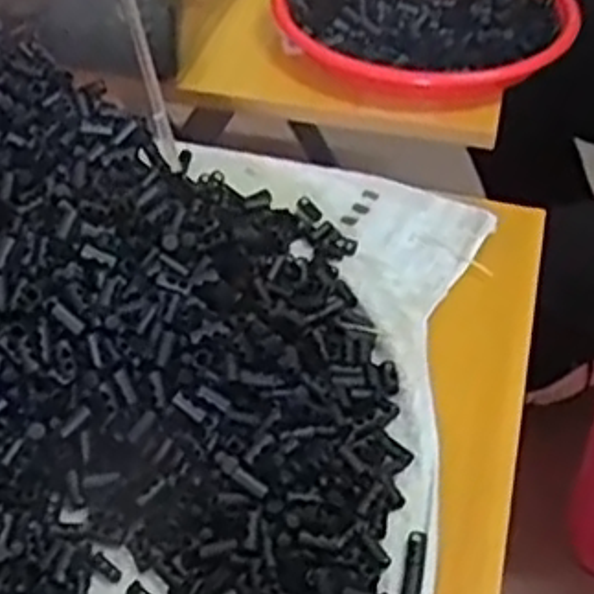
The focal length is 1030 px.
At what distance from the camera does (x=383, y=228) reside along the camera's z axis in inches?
26.00

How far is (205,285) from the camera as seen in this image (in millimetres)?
545

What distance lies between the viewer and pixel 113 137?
591 mm

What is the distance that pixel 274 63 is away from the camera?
2.627 feet

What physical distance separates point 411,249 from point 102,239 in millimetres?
205

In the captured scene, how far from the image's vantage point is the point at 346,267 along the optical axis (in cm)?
62.7

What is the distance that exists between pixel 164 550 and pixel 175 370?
8.8 centimetres

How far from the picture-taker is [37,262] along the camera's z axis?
0.521 meters

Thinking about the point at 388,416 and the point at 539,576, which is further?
the point at 539,576

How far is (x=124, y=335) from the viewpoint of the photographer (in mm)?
516

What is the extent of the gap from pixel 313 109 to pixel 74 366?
360mm

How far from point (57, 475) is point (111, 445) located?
2.9 centimetres

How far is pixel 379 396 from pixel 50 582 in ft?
0.629

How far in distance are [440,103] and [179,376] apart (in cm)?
35.3

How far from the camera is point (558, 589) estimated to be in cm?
100.9

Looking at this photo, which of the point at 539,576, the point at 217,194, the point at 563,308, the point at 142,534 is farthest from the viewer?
the point at 539,576

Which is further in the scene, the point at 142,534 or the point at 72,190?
the point at 72,190

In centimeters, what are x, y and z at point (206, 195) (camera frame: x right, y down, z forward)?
(-5.4, -6.0, 61.3)

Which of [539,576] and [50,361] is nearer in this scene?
[50,361]

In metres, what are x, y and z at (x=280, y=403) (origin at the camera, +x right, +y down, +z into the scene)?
(-0.008, 0.053, 0.507)

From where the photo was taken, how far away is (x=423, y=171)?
112.2cm

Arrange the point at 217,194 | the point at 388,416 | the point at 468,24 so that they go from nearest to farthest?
the point at 388,416 → the point at 217,194 → the point at 468,24

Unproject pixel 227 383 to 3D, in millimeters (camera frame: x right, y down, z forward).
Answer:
(-35, 43, 511)
